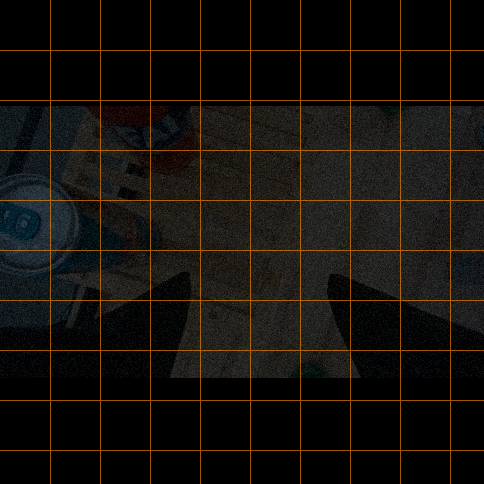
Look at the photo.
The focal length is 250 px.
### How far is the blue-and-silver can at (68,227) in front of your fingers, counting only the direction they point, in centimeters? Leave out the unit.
1.8

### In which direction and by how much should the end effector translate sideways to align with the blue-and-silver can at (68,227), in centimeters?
9.7 to the left

